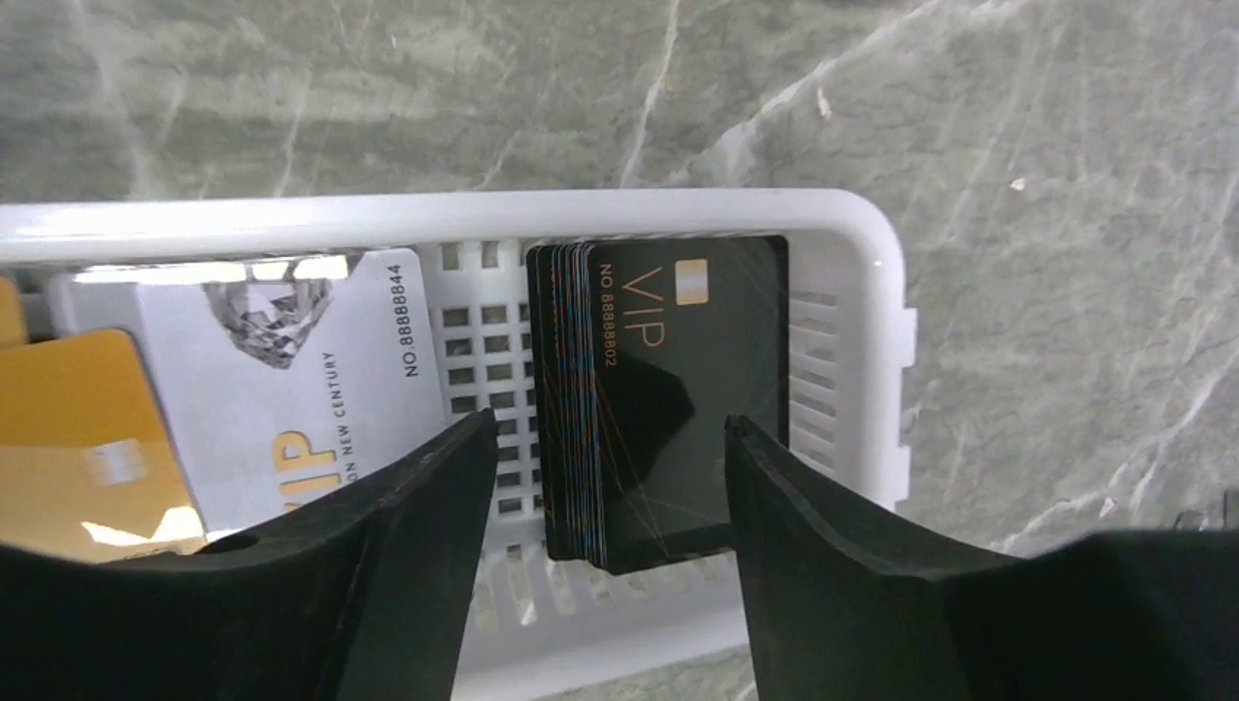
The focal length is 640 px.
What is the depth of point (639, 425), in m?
0.16
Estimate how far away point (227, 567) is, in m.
0.06
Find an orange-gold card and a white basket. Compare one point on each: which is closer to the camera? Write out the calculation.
Orange-gold card: pixel (15, 336), depth ~ 12.0 cm
White basket: pixel (574, 627), depth ~ 18.6 cm
Comparison: 12.0 < 18.6
Closer to the camera: orange-gold card
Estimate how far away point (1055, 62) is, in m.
0.20
